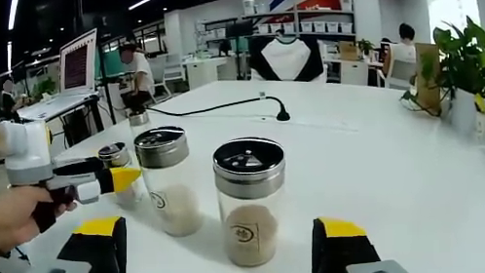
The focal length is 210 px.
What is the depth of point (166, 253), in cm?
19.2
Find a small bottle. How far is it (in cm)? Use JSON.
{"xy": [115, 158], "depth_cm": 24.7}
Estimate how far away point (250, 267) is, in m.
0.17
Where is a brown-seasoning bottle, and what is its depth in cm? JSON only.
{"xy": [248, 199], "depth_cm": 13.5}
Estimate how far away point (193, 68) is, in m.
3.48
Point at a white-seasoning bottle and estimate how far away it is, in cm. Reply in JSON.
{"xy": [167, 179], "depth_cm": 18.8}
